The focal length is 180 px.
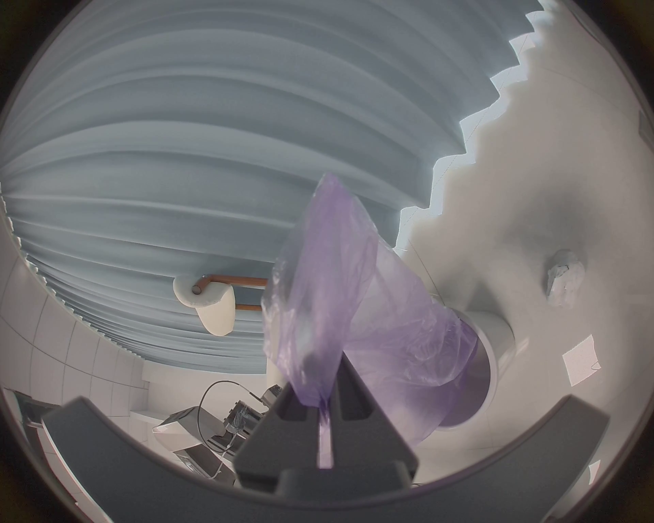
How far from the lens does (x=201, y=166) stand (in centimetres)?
36.7

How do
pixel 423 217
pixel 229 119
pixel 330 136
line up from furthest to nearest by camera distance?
1. pixel 423 217
2. pixel 330 136
3. pixel 229 119

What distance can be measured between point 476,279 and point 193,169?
2.608ft

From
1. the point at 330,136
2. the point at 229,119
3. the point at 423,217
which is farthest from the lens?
the point at 423,217

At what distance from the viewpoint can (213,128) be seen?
0.264m

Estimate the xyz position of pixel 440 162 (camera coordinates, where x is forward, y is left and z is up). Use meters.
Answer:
(0.475, -0.382, 0.333)

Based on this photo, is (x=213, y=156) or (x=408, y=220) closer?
(x=213, y=156)

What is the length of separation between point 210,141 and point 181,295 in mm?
394

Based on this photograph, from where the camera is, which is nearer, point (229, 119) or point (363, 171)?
point (229, 119)

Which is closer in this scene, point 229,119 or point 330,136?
point 229,119

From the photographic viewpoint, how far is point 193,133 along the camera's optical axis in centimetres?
26.6

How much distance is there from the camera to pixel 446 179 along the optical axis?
0.471m

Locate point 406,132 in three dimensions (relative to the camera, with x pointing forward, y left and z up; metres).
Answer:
(0.382, -0.215, 0.349)

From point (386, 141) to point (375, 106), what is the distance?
102mm

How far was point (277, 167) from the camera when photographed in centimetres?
42.4

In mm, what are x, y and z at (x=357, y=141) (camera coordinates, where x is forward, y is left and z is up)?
(381, -77, 297)

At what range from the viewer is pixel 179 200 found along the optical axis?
365mm

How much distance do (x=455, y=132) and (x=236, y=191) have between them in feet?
2.010

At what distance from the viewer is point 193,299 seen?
1.304ft

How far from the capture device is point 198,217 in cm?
49.2

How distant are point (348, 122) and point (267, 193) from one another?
0.908 ft

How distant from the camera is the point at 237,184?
1.352 ft

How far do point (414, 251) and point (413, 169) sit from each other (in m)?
0.282
